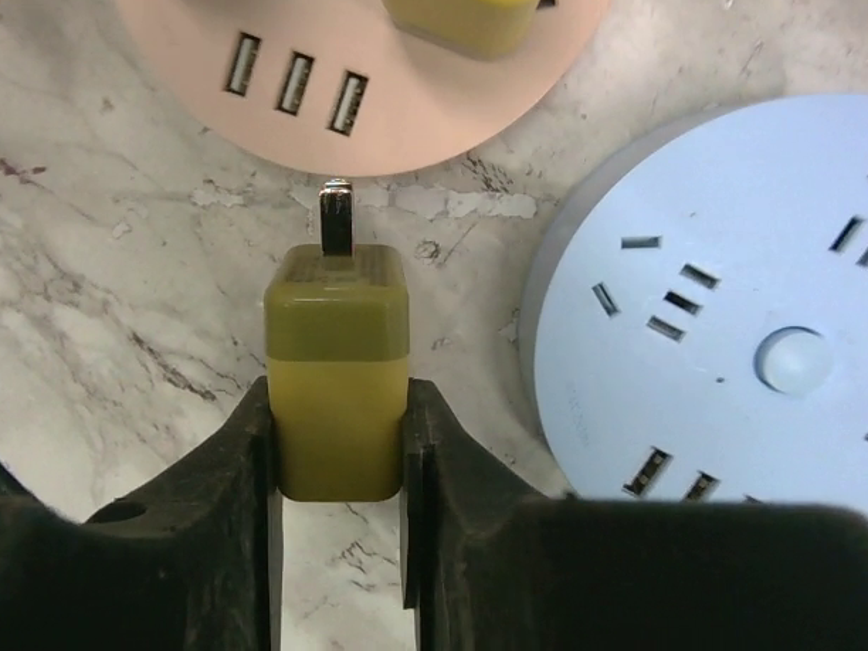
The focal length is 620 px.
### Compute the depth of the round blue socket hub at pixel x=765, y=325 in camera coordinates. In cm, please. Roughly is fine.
13 cm

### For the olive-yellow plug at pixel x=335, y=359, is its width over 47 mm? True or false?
false

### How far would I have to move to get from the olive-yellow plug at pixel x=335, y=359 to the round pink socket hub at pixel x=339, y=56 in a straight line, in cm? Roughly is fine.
6 cm

